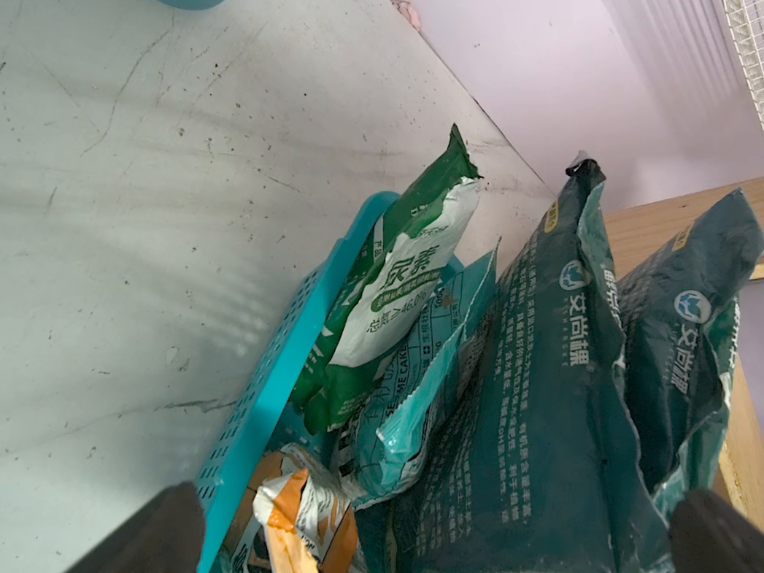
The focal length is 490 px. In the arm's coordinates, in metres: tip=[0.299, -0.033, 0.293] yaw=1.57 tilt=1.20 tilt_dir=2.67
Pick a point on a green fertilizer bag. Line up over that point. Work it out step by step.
Green fertilizer bag: at (414, 236)
Where the gripper would land: (43, 526)
Offset right in the picture ≈ 0.066 m
Offset up in the picture ≈ 0.114 m
Picture right, in the arm's axes = (cos(yaw), sin(yaw)) = (cos(1.57), sin(1.57)) = (0.001, 1.000)
Picture up, in the arm's axes = (-sin(yaw), cos(yaw)) = (-1.000, 0.001)
Move = offset right * picture right + offset up * picture up = 0.066 * (0.001, 1.000) + 0.114 * (-1.000, 0.001) = (-0.114, 0.066) m
Goal = tip + move = (0.299, -0.033) + (-0.114, 0.066) = (0.185, 0.033) m
Length of the move = sqrt((-0.114)^2 + 0.066^2) = 0.132 m
Lined up already (within 0.02 m)? 0.132 >= 0.02, so no
